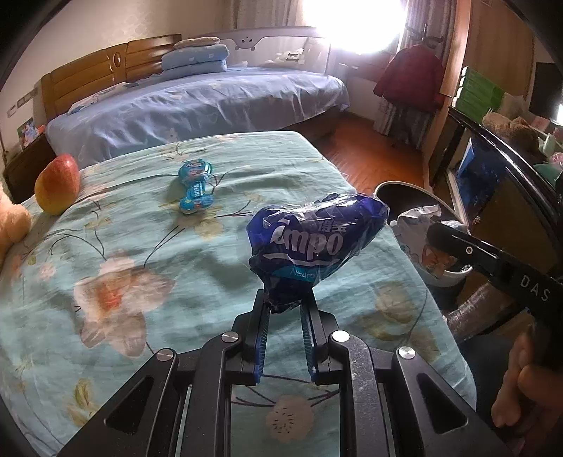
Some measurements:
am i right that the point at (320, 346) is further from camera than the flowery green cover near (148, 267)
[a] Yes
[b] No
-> [b]
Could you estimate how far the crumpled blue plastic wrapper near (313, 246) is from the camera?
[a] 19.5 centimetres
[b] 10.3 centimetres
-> [b]
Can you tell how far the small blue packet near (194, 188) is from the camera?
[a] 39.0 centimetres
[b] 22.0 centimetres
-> [b]
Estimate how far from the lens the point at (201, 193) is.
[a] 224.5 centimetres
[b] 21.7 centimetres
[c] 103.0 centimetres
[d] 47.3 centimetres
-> [b]
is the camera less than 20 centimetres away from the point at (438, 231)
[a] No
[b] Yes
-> [b]
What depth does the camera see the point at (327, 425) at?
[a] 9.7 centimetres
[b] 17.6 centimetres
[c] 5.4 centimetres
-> [a]
